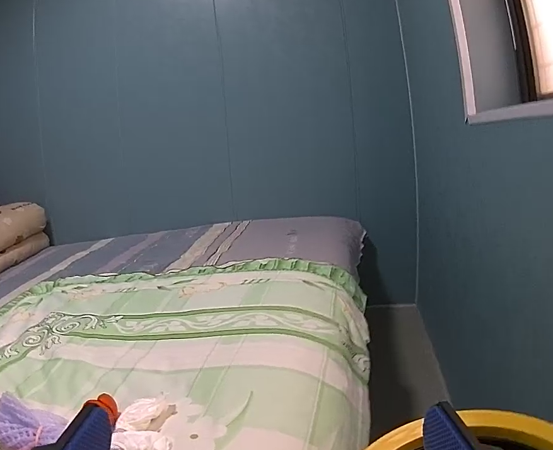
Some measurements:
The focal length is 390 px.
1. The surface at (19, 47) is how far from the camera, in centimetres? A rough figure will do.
roughly 194 cm
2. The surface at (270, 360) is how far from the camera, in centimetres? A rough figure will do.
roughly 51 cm
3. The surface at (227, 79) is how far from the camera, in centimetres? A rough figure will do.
roughly 180 cm
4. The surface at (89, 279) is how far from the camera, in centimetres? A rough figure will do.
roughly 121 cm
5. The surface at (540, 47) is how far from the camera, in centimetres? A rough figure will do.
roughly 72 cm
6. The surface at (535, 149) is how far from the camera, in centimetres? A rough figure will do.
roughly 54 cm
